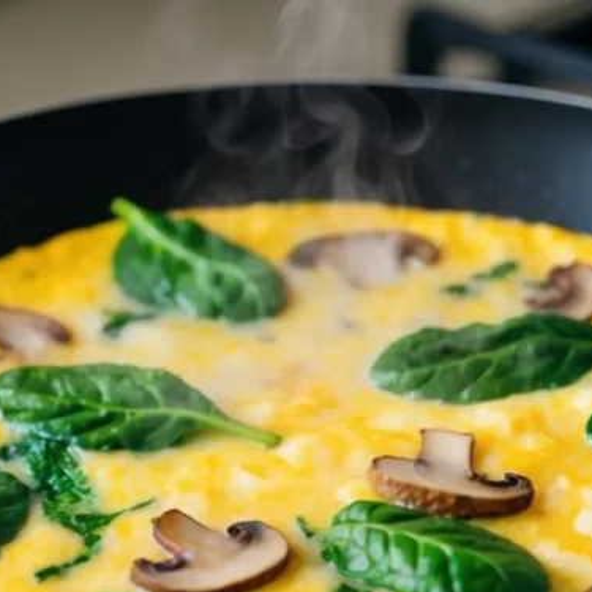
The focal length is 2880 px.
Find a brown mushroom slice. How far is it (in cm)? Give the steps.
Position in the image: (210, 559)
Opposite edges: (131, 567), (291, 550)
Span in pixels = sqrt((291 - 131)**2 + (567 - 550)**2) = 161 px
Real span ~ 3.7 cm
Distance = focal length * real span / span in pixels = 2880 * 3.7 / 161 = 66.2 cm
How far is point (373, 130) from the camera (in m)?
0.825
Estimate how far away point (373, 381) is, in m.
0.746
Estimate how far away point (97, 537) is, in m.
0.681
